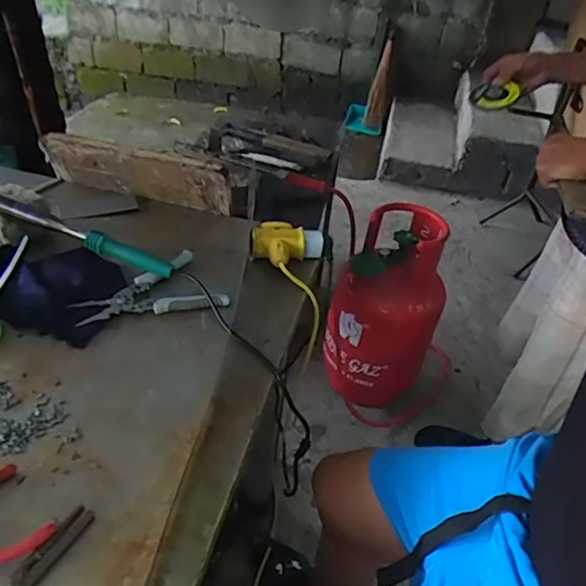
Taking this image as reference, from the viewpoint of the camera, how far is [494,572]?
1.511ft

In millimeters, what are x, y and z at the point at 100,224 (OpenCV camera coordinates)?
(-317, -113, 911)

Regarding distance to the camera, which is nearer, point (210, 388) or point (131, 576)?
point (131, 576)

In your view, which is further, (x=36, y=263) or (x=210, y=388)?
(x=36, y=263)

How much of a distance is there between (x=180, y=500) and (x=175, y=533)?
0.114ft

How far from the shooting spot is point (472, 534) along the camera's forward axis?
0.50 meters

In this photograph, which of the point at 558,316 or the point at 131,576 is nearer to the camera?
the point at 131,576

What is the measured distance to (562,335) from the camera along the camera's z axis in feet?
3.07

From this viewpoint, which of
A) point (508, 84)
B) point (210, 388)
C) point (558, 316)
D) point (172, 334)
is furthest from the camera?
point (508, 84)

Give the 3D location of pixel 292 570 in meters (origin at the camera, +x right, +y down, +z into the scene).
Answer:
(-0.002, 0.603, 1.192)

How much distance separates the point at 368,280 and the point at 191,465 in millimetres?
974

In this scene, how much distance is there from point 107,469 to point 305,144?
4.376 ft

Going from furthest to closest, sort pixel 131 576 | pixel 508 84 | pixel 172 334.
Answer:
pixel 508 84
pixel 172 334
pixel 131 576

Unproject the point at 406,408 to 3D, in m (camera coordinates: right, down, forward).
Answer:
(0.340, 0.346, 1.649)

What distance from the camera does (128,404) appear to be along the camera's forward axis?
61.6cm

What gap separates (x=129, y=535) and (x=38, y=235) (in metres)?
0.46

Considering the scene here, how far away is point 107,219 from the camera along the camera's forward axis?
3.004 ft

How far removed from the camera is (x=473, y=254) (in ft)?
8.34

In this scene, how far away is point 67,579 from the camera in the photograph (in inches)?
18.43

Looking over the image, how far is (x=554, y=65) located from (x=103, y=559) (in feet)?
3.85

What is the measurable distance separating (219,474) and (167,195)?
54.7 cm

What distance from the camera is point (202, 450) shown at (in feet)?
1.93

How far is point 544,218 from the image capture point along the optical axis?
2665mm
